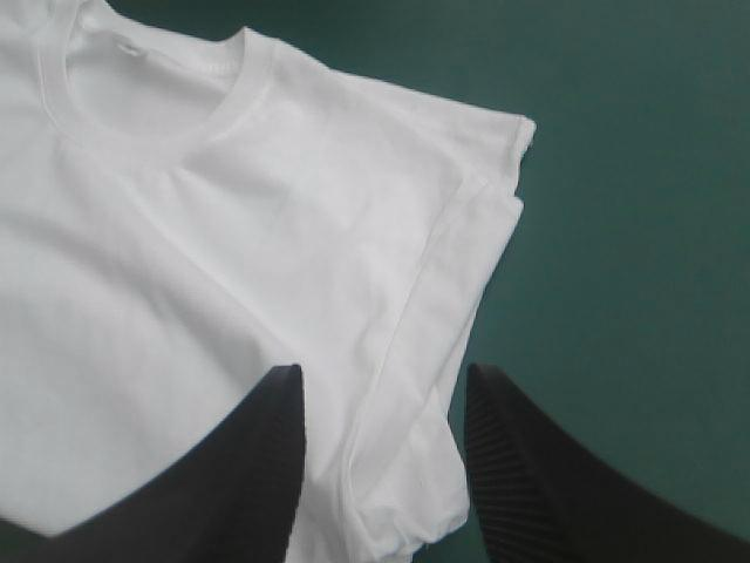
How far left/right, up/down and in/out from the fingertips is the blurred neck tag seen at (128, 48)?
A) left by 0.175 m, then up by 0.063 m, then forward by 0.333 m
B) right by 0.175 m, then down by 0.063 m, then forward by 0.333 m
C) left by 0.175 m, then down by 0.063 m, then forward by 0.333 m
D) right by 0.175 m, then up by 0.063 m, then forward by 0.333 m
A) left by 0.175 m, then up by 0.063 m, then forward by 0.333 m
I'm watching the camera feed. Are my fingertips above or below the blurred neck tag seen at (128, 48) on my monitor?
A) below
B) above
A) below
